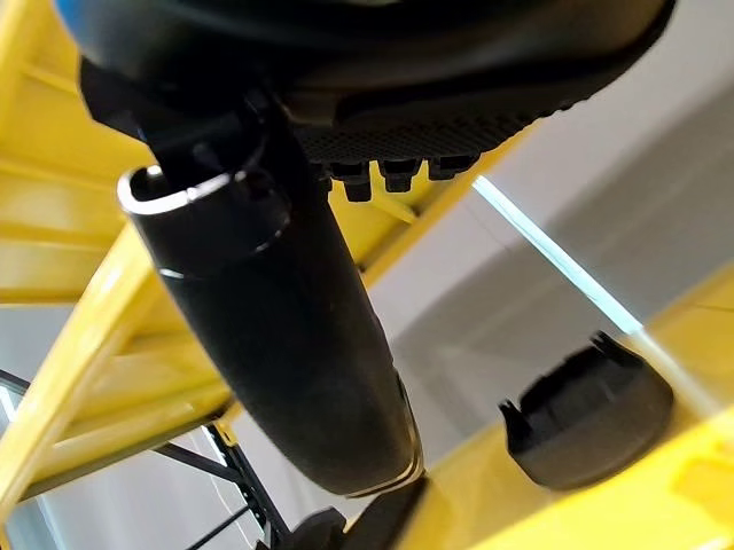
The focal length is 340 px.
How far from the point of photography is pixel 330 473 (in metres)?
0.089

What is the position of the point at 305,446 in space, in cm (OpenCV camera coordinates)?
(-1.4, 3.8, 8.1)

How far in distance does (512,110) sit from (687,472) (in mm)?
219

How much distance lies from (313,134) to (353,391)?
0.174ft

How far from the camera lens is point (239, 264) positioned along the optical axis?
5.4 centimetres

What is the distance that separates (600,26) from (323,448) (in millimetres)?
96

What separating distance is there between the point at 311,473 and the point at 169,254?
0.067 metres

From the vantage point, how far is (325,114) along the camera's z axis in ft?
0.199

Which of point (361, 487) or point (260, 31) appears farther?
point (361, 487)

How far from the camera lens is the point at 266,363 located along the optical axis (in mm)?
66

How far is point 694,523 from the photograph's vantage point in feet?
0.497

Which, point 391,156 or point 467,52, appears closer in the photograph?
point 467,52

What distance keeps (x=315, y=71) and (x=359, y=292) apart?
3.9cm

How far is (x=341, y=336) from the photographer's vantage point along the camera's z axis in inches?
2.64

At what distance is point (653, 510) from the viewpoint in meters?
0.172

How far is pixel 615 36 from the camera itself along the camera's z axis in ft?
0.177

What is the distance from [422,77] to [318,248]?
3.3cm

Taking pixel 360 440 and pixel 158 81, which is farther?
pixel 360 440

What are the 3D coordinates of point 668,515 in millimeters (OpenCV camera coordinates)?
(146, 112, 164)

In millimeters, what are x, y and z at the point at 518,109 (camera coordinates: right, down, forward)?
(29, -34, 66)

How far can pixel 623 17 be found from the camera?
0.170 feet
